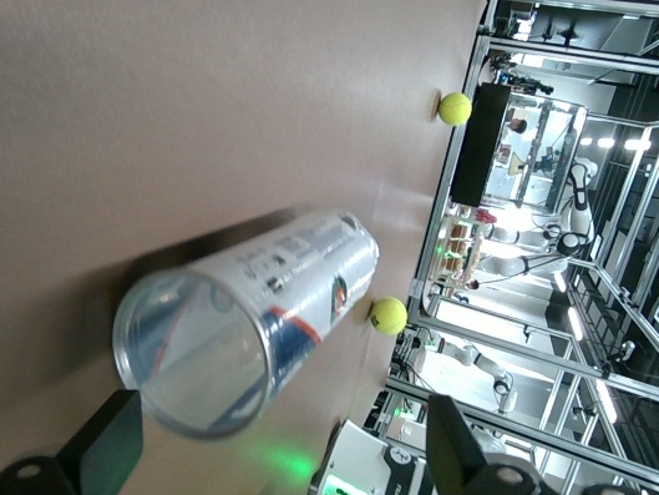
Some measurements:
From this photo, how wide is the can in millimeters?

My estimate is 71 millimetres.

